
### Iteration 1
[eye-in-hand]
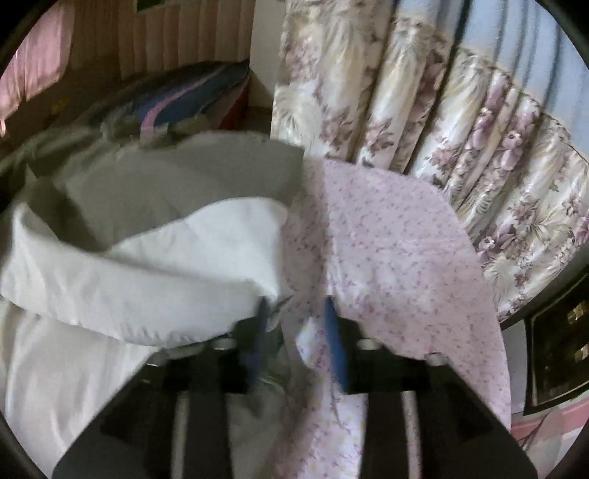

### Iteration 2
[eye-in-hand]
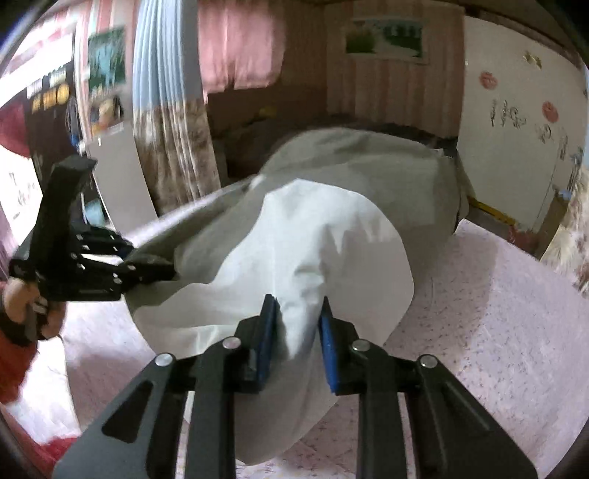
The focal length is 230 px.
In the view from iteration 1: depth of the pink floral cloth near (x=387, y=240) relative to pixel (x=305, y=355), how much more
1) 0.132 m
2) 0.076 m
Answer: 2)
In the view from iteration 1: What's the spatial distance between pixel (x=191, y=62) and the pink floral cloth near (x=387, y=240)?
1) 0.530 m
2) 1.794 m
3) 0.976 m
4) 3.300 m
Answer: 4)
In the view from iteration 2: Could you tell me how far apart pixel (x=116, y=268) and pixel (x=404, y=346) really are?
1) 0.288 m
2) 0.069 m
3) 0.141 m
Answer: 1)
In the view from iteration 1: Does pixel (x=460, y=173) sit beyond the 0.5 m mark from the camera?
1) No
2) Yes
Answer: 1)
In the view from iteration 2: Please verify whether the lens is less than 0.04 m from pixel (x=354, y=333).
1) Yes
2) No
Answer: 2)
